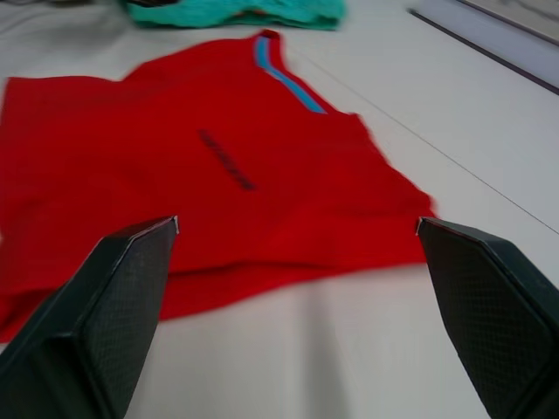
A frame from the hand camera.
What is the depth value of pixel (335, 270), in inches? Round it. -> 7 inches
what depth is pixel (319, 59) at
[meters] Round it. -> 0.35 meters
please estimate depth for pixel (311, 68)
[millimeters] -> 335 millimeters
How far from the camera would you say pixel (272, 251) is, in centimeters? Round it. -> 17 centimeters
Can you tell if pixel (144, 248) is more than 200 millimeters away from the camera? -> No
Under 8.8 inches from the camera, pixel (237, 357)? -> Yes
